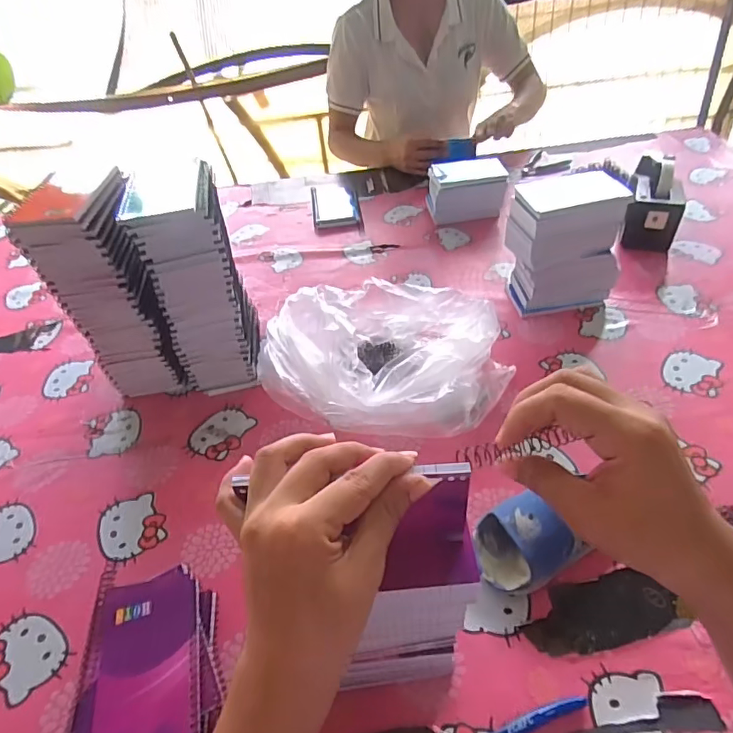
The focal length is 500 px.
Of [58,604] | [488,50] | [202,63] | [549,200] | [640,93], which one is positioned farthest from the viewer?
[640,93]

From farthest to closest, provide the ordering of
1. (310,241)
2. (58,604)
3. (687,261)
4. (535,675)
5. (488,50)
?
(488,50)
(310,241)
(687,261)
(58,604)
(535,675)

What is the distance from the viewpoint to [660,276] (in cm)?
82.6

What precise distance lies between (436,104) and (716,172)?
2.118 feet

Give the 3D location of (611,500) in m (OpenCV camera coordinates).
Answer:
(0.116, 0.063, 0.237)

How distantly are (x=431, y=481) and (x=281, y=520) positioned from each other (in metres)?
0.085

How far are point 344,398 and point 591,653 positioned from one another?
1.162ft

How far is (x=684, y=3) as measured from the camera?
5.182 ft

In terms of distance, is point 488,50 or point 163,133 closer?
point 488,50

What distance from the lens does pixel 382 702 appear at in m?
0.436

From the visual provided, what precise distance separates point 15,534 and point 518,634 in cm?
57.2

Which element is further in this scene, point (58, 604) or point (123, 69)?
point (123, 69)

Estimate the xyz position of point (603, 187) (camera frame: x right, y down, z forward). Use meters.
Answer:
(0.321, -0.242, 0.680)

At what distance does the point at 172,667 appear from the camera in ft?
1.344

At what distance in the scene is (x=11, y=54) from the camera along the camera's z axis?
2.003 m

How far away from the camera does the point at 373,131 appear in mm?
1391

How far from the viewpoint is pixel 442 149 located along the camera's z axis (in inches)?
43.04

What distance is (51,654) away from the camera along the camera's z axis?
1.614ft

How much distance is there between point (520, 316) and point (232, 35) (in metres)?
1.321

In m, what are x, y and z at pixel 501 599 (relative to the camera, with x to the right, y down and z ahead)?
(0.131, 0.227, 0.489)

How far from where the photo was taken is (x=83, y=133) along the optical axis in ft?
5.438

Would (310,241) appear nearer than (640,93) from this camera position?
Yes

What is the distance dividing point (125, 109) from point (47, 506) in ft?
4.822
